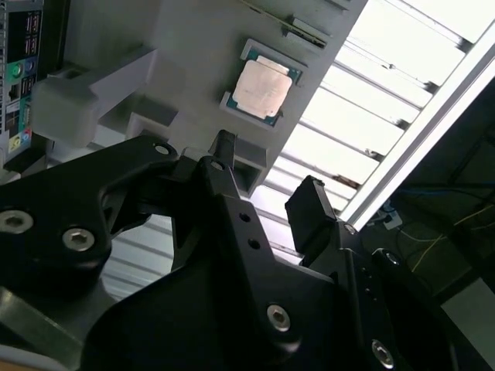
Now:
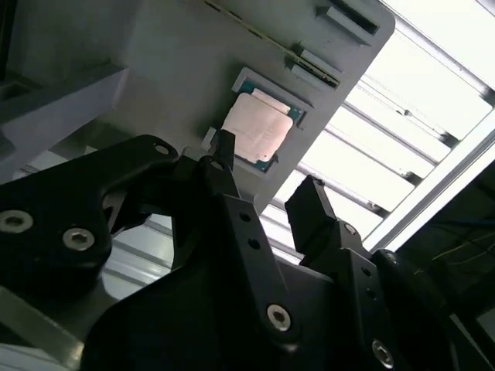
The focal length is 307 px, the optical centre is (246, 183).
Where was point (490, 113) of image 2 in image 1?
[464, 58]
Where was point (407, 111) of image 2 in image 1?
[391, 65]
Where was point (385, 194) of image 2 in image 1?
[379, 141]
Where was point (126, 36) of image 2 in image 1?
[153, 22]
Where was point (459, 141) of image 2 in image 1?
[439, 86]
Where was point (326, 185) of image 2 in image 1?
[326, 136]
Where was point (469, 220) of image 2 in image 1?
[490, 183]
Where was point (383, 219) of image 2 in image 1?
[379, 162]
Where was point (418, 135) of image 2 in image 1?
[402, 85]
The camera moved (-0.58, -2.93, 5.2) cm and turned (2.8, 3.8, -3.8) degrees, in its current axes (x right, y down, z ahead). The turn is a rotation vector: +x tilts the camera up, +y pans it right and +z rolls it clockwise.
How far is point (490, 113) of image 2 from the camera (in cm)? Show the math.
Same point in image 1: (464, 58)
Lens distortion: small
Corrected for the turn = (464, 58) rotated by (-2.8, -3.8, 3.8) degrees = (438, 93)
Disparity in x = 438 - 490 = -52 px
Pixels from centre = 438 - 246 = 192 px
Depth = (focal length * move right - pixels from centre * move ahead) / disparity = (307 * (-0.58) - 192 * 5.2) / (-52) = (-178.06 - 998.4) / (-52) = -1176.46 / (-52) = 22.6 cm
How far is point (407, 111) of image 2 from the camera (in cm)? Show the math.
Same point in image 1: (391, 65)
Lens distortion: small
Corrected for the turn = (391, 65) rotated by (-2.8, -3.8, 3.8) degrees = (371, 94)
Disparity in x = 371 - 407 = -36 px
Pixels from centre = 371 - 246 = 125 px
Depth = (focal length * move right - pixels from centre * move ahead) / disparity = (307 * (-0.58) - 125 * 5.2) / (-36) = (-178.06 - 650) / (-36) = -828.06 / (-36) = 23.0 cm
